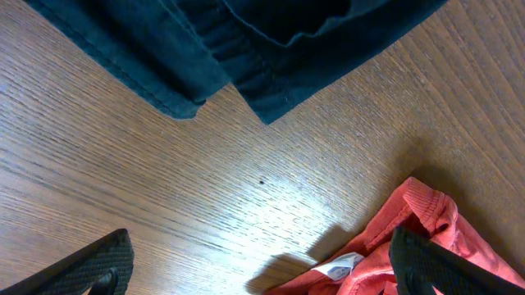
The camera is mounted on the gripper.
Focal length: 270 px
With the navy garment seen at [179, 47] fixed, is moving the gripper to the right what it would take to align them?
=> no
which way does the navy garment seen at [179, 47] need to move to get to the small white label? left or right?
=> right
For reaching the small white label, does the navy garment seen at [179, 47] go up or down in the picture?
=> down
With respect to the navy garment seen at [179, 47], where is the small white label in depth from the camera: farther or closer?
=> farther
